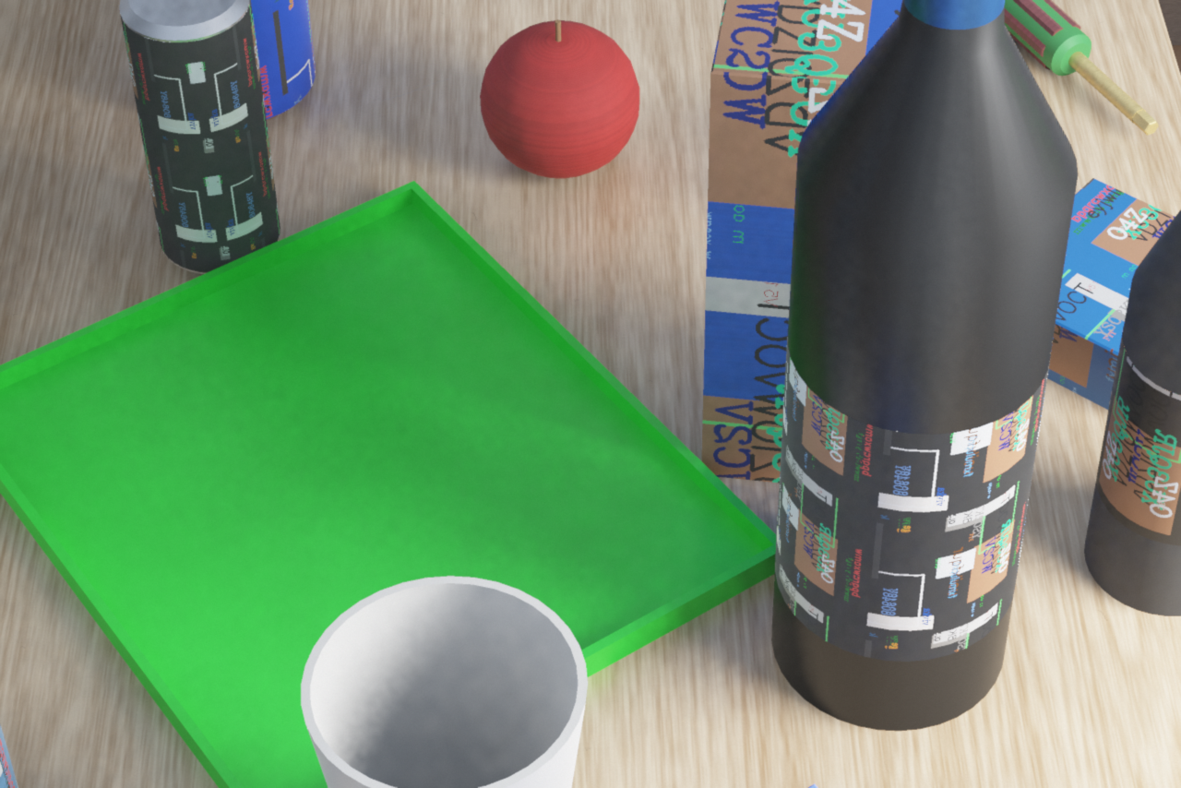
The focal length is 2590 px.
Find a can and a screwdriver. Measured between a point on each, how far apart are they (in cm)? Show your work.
Can: pixel (202, 128), depth ≈ 106.8 cm
Screwdriver: pixel (1067, 52), depth ≈ 120.5 cm
Offset across the image ≈ 38.5 cm
Depth offset = 120.5 − 106.8 = 13.7 cm
Total distance = √(offset across the image² + depth offset²) = √(38.5² + 13.7²) = 40.9 cm
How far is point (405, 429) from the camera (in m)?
1.06
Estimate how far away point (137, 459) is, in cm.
104.7
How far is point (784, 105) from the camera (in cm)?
90.2
